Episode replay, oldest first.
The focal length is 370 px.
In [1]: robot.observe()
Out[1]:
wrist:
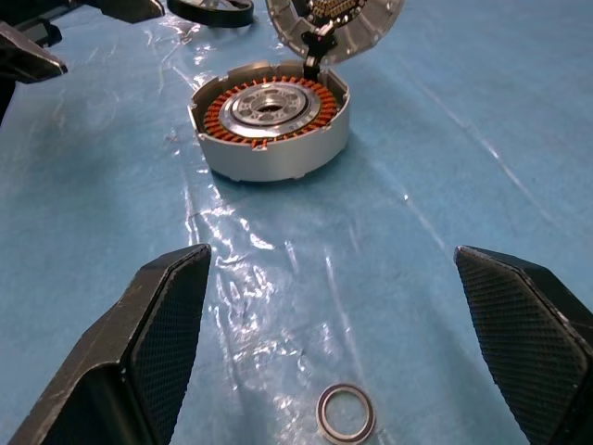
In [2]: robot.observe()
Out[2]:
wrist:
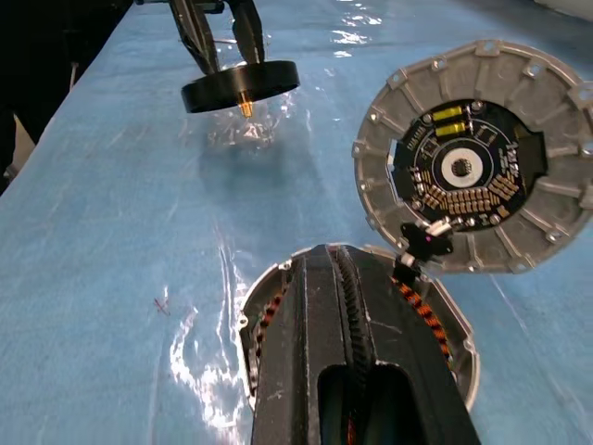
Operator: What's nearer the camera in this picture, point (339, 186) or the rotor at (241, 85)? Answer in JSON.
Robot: {"estimate": "rotor at (241, 85)"}
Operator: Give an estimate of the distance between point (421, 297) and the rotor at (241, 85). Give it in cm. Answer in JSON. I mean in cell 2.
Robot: {"estimate_cm": 16.0}
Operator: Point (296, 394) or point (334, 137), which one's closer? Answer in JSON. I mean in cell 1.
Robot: {"estimate": "point (296, 394)"}
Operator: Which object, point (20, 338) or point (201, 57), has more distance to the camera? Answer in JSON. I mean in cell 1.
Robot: {"estimate": "point (201, 57)"}
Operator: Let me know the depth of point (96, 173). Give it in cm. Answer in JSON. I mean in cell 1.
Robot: {"estimate_cm": 23.6}
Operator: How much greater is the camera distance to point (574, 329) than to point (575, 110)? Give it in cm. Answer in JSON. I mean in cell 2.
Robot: {"estimate_cm": 6.3}
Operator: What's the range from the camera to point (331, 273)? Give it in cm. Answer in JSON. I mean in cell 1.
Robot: {"estimate_cm": 17.2}
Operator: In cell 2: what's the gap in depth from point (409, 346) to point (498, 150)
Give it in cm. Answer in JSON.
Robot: {"estimate_cm": 7.9}
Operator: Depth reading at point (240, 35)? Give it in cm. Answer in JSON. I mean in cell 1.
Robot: {"estimate_cm": 35.5}
